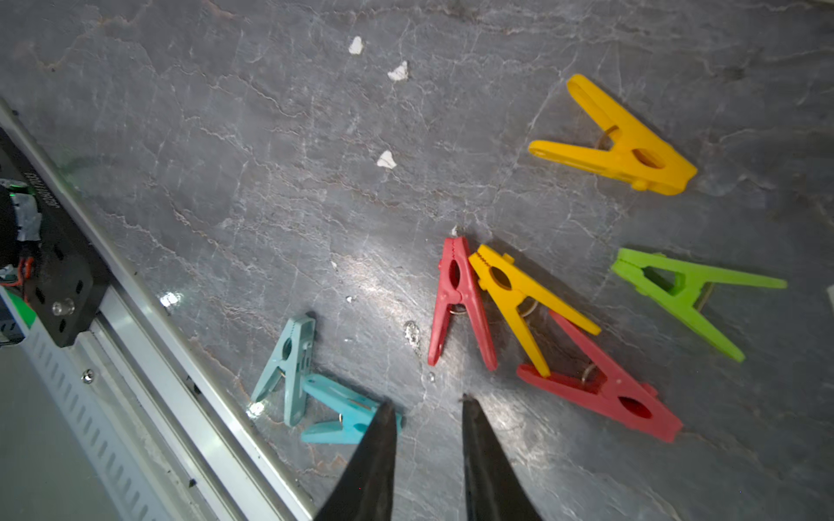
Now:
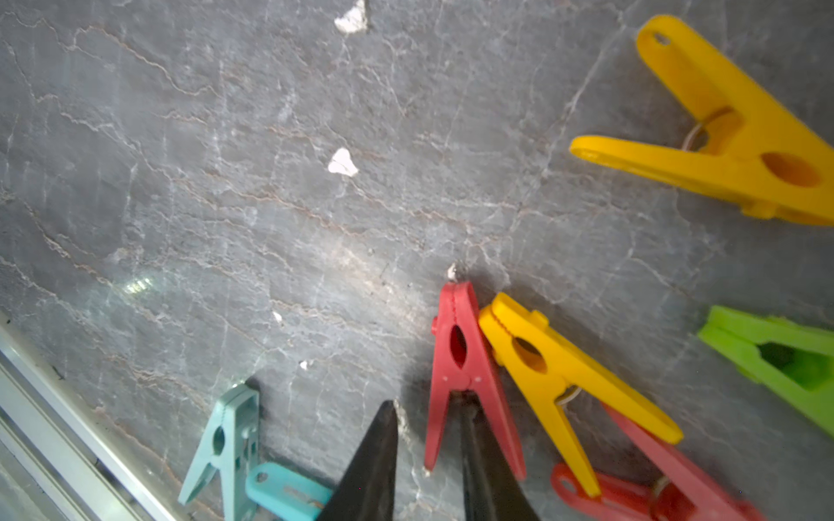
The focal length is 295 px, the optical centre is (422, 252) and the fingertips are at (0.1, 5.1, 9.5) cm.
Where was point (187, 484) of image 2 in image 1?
[259, 385]
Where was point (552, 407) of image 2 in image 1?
[516, 314]
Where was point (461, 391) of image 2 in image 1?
[456, 308]
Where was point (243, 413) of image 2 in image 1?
[304, 332]
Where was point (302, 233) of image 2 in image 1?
[356, 206]
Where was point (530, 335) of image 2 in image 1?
[501, 266]
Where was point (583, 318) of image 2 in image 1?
[540, 261]
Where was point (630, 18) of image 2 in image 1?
[565, 74]
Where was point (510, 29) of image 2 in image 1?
[495, 80]
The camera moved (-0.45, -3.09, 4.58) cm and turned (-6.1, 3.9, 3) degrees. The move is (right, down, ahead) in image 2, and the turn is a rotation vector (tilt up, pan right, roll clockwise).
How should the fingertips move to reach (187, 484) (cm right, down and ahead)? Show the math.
Match in image 1: (259, 385)
Lens distortion: small
Corrected for the turn = (259, 385) rotated by (6.1, -3.9, -3) degrees = (246, 362)
Parallax in y = 362 - 484 = -122 px
Pixels from centre = 362 - 252 = 110 px
Depth = (focal length × move down - pixels from centre × move ahead) / parallax = (295 × (-3.09) - 110 × 4.58) / (-122) = (-911.55 - 503.8) / (-122) = -1415.35 / (-122) = 11.6 cm
Right of the camera ≈ -9.3 cm
Down from the camera ≈ 8.6 cm
Offset = (right, down, depth) - fingertips = (-9.3, 8.6, 11.6) - (0.1, 5.1, 9.5) = (-9.4, 3.5, 2.1) cm
Is that point where the fingertips would close? no
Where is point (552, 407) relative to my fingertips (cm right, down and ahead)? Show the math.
Match in image 1: (516, 314)
Lens distortion: small
Corrected for the turn = (516, 314) rotated by (6.1, -3.9, -3) degrees = (495, 277)
Parallax in y = 277 - 407 = -130 px
Pixels from centre = 277 - 252 = 25 px
Depth = (focal length × move down - pixels from centre × move ahead) / parallax = (295 × (-3.09) - 25 × 4.58) / (-130) = (-911.55 - 114.5) / (-130) = -1026.05 / (-130) = 7.9 cm
Right of the camera ≈ 3.5 cm
Down from the camera ≈ 3.9 cm
Offset = (right, down, depth) - fingertips = (3.5, 3.9, 7.9) - (0.1, 5.1, 9.5) = (3.4, -1.2, -1.6) cm
Is that point where the fingertips would close? maybe
